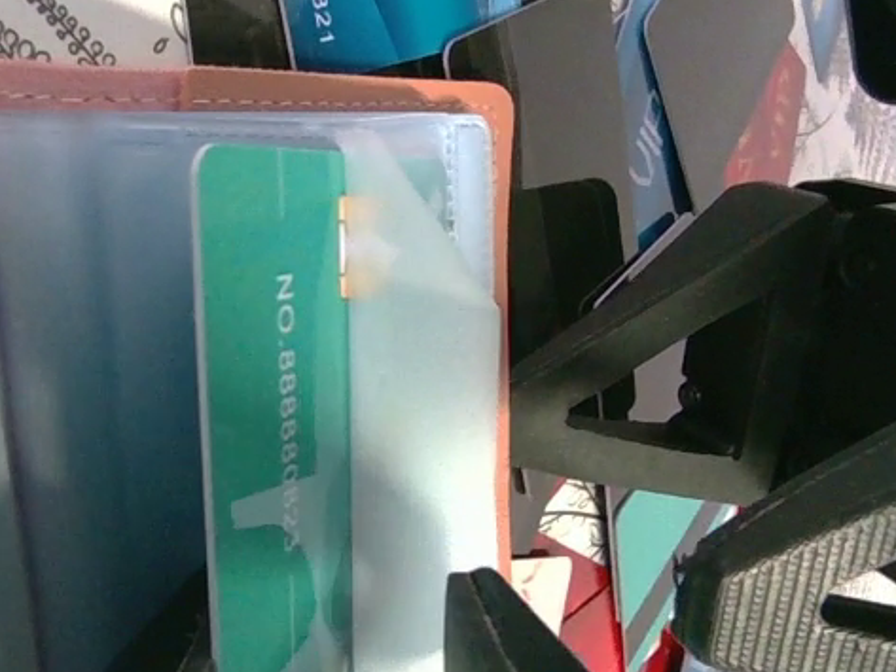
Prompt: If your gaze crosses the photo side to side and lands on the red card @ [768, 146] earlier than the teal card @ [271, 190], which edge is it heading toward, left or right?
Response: left

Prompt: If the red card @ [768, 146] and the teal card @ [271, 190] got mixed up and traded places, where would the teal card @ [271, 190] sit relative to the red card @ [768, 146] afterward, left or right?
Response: right

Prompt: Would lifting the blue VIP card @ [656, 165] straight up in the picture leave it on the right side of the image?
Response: yes

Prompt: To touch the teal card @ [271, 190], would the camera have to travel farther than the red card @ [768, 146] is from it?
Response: no

